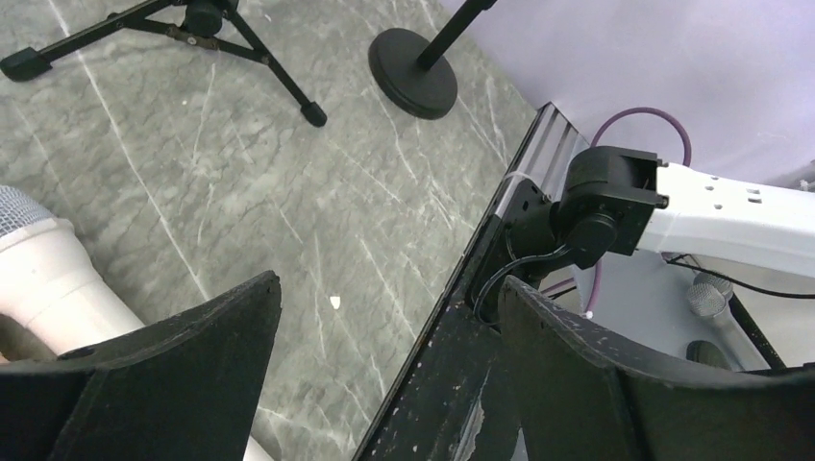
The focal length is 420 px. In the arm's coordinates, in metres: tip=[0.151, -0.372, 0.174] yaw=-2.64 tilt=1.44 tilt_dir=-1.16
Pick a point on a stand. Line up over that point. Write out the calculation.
Stand: at (26, 64)
Going straight down, the gripper lands at: (259, 362)
Error right in the image ≈ -0.170 m
Error up in the image ≈ 0.146 m
Image right, in the arm's axes = (cos(yaw), sin(yaw)) = (cos(-2.64), sin(-2.64)) = (-0.877, -0.481)
Image up, in the arm's axes = (-sin(yaw), cos(yaw)) = (0.481, -0.877)
Move = error right * image right + error up * image up = -0.170 * (-0.877, -0.481) + 0.146 * (0.481, -0.877) = (0.219, -0.046) m
New position = tip + move = (0.151, -0.372) + (0.219, -0.046) = (0.370, -0.418) m
Length of the move = sqrt(0.219^2 + (-0.046)^2) = 0.224 m
Lined up already (within 0.02 m)? 0.224 >= 0.02, so no
